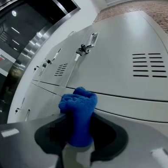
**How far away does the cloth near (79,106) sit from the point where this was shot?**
9.1 centimetres

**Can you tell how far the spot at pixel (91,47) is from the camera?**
21.6 centimetres

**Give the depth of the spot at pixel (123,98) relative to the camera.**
10.0 centimetres

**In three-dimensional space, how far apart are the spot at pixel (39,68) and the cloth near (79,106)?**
66.6 centimetres

